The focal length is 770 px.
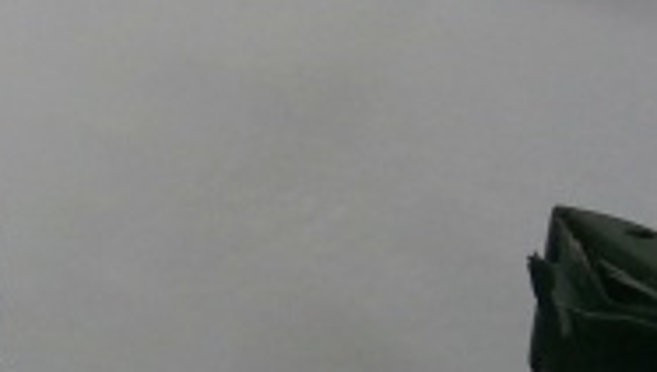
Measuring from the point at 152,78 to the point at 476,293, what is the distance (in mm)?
94

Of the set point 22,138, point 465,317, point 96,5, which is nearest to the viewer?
point 465,317

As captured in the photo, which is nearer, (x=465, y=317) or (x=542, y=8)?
(x=465, y=317)

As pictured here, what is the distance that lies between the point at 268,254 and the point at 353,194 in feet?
0.08

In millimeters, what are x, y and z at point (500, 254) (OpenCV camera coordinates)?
(35, 15, 168)

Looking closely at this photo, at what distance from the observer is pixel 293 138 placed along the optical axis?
18.3cm

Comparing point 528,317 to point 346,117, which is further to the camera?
point 346,117

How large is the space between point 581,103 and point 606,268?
11.1 cm

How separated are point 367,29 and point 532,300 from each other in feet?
0.27

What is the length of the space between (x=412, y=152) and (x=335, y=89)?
0.03m

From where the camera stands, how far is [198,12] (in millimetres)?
206

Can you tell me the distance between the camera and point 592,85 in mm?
193

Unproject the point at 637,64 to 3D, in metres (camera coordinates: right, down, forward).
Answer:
(0.072, -0.029, 0.197)

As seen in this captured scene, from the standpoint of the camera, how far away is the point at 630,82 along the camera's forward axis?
0.19 meters

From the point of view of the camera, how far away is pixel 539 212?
17.4cm

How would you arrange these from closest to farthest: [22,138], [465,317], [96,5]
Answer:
1. [465,317]
2. [22,138]
3. [96,5]

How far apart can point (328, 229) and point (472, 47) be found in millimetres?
64

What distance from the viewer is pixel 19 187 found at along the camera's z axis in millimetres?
173

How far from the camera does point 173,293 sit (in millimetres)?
160

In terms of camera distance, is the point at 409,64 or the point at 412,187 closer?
the point at 412,187

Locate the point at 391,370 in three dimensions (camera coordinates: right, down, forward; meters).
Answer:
(0.012, 0.036, 0.152)

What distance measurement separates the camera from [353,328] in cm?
15.7

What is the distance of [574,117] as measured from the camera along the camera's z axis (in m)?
0.19
